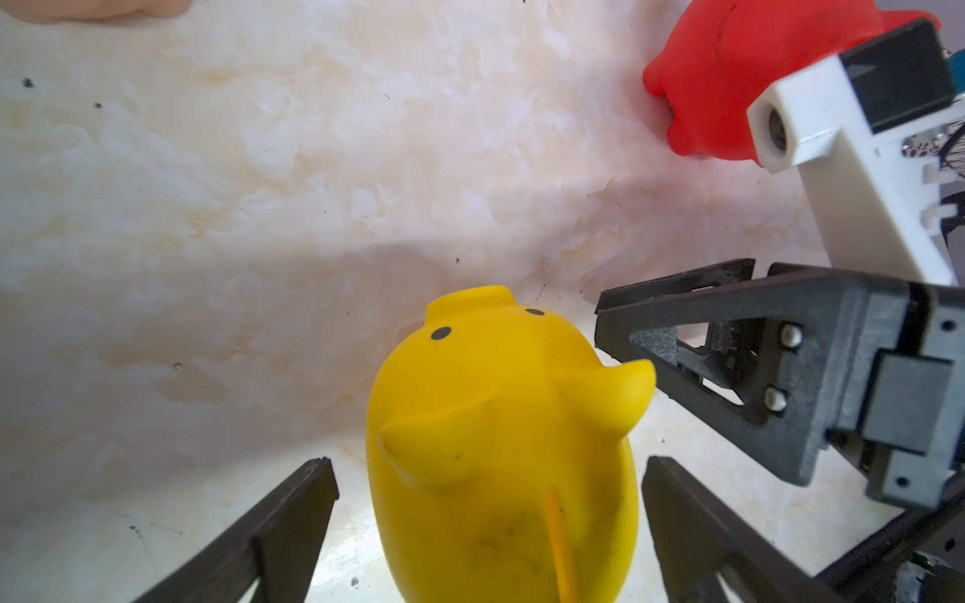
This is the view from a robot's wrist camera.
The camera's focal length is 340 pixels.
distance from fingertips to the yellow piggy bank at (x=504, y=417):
2.3 cm
